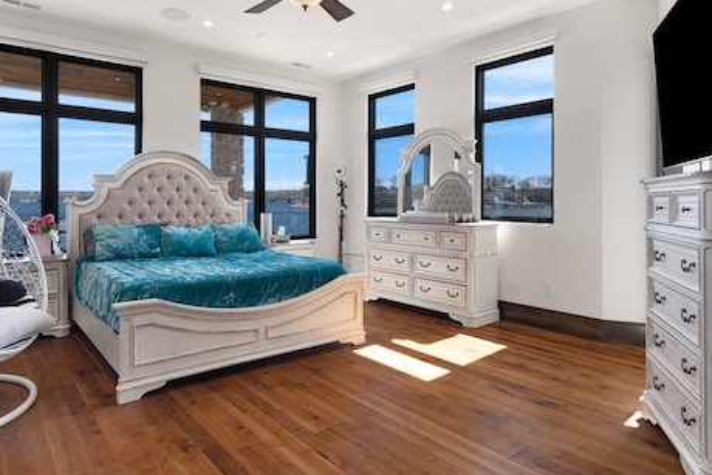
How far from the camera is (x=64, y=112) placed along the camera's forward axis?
409 cm

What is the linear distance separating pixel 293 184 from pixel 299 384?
359cm

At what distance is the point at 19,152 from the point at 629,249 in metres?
5.58

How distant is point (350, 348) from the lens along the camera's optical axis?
3683 millimetres

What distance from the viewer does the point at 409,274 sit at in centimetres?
491

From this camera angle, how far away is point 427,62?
5.28 m

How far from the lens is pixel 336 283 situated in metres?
3.58

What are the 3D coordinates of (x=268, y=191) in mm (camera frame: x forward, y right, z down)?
(5780, -1181, -631)

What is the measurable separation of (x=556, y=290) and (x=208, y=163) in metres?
3.98

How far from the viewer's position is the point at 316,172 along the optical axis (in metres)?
6.21

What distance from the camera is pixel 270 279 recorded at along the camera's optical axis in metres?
3.22

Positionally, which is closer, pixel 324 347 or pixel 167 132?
pixel 324 347

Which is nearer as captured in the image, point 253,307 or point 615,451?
point 615,451

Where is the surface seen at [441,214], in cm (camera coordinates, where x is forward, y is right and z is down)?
(511, 94, -28)

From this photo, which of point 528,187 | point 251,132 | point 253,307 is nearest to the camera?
point 253,307

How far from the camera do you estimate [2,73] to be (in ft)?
12.3

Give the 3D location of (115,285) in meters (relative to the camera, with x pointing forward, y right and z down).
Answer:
(2.69, -1.53, 0.30)

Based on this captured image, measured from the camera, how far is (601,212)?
13.3 ft

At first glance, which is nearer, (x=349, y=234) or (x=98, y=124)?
(x=98, y=124)

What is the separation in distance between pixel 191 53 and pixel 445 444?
463cm

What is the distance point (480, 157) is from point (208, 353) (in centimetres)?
354

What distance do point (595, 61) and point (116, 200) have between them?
460cm

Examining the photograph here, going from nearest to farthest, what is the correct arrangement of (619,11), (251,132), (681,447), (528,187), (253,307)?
1. (681,447)
2. (253,307)
3. (619,11)
4. (528,187)
5. (251,132)
